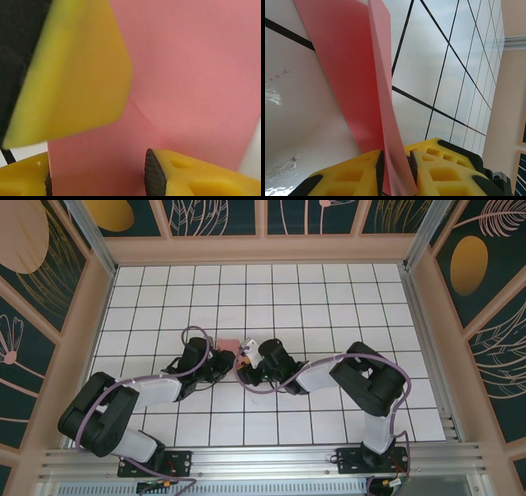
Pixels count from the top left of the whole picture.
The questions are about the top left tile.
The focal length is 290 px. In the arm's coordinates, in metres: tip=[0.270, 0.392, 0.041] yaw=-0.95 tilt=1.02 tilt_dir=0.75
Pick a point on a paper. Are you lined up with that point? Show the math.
Paper: pixel (196, 47)
Going straight down, the gripper lands at: (105, 166)
Gap right in the image ~ 0.039 m
Gap up in the image ~ 0.052 m
Image right, in the arm's axes = (cos(yaw), sin(yaw)) = (cos(-0.95), sin(-0.95)) = (0.582, -0.813)
Image up, in the arm's axes = (-sin(yaw), cos(yaw)) = (0.813, 0.582)
Move = gap right * image right + gap up * image up = 0.039 * (0.582, -0.813) + 0.052 * (0.813, 0.582) = (0.065, -0.001) m
New position = tip + move = (0.270, 0.392) + (0.065, -0.001) = (0.335, 0.391) m
Distance to move = sqrt(0.065**2 + (-0.001)**2) = 0.065 m
Lined up (within 0.02 m)? 0.065 >= 0.02, so no
